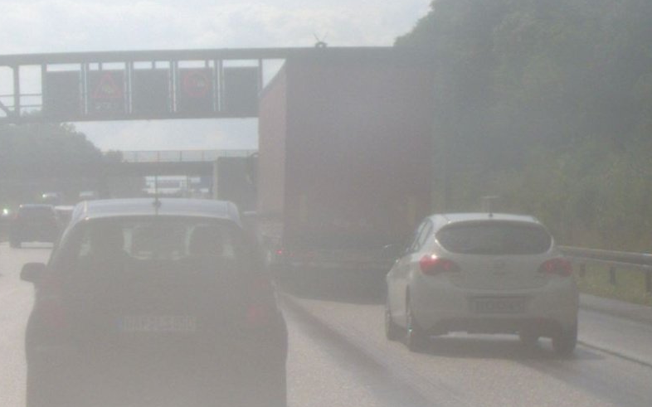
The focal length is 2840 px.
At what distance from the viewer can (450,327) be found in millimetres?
29219

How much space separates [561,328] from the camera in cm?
2912

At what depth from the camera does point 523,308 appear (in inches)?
1151

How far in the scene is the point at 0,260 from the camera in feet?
198

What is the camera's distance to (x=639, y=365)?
27608 millimetres

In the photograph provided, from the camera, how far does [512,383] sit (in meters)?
24.7
